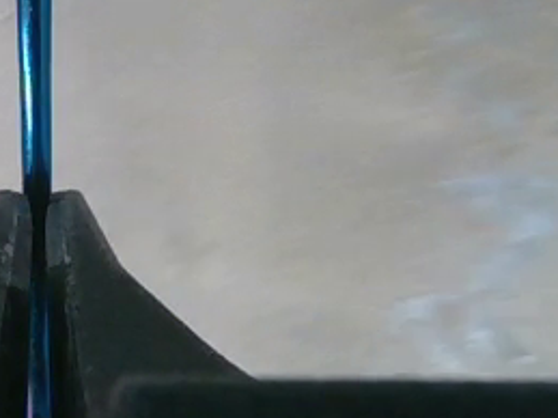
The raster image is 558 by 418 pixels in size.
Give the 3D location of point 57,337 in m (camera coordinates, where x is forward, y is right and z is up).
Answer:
(0.089, -0.021, -0.012)

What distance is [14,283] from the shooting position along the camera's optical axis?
10.0 centimetres

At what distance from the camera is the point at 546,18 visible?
264 mm

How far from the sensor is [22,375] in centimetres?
7.6

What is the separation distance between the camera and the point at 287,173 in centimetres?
26.9

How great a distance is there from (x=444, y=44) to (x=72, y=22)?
4.00 inches

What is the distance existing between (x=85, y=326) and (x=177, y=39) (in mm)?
182

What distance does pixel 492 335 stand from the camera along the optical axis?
0.279m

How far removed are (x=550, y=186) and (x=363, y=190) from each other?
0.157ft

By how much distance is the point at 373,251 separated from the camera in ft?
0.899

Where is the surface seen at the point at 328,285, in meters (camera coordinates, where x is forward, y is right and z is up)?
(0.275, 0.012, -0.021)

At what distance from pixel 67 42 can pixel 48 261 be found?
0.164 metres

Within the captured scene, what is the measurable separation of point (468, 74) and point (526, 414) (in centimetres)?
23.6

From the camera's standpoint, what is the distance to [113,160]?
0.267 metres

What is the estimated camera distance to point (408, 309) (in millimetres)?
277

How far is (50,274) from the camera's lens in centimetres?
10.4

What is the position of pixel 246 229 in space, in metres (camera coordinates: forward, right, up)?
(0.272, -0.010, -0.006)

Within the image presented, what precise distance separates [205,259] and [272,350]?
0.104 ft
